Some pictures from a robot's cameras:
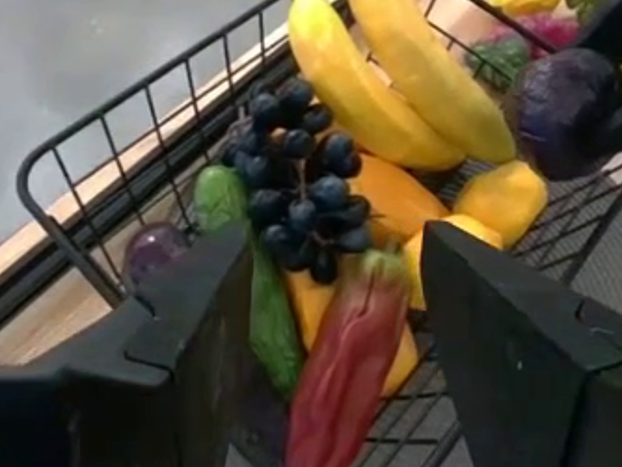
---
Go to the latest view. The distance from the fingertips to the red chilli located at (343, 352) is 204 mm.
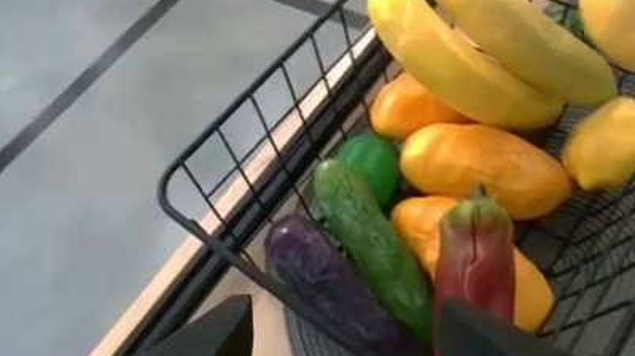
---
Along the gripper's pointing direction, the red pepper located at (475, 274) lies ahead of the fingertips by 150 mm.
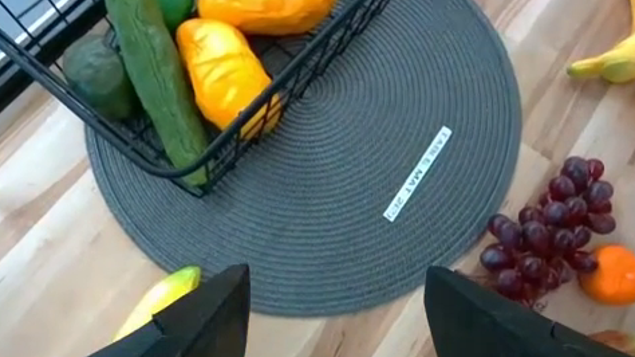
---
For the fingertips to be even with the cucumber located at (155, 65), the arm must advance 241 mm.
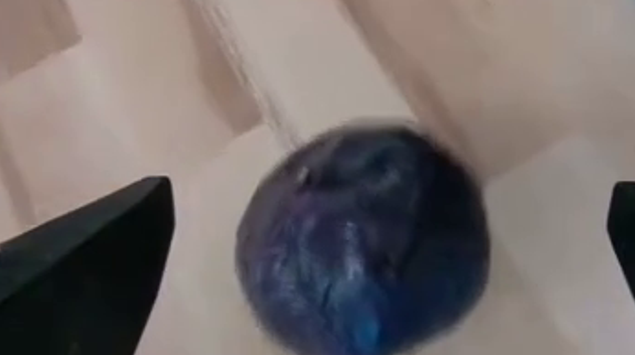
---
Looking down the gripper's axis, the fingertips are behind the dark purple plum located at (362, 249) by 18 mm.
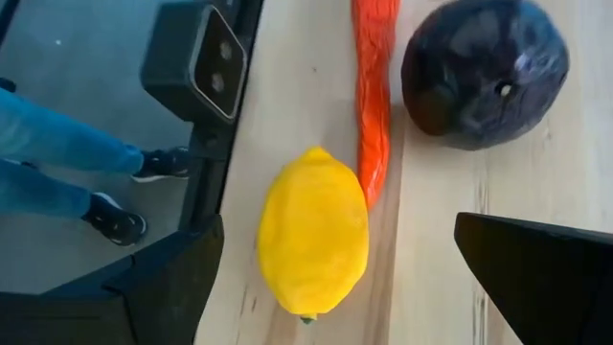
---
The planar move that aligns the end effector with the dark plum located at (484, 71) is 54 mm right and 51 mm up.
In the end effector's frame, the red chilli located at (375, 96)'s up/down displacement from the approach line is 36 mm up.
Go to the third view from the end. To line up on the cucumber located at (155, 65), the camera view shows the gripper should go up.
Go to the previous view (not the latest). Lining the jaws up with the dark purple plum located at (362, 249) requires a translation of 8 mm left and 20 mm down.
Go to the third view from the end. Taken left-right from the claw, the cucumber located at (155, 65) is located 123 mm left.
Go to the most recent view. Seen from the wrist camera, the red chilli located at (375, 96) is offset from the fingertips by 22 mm right.
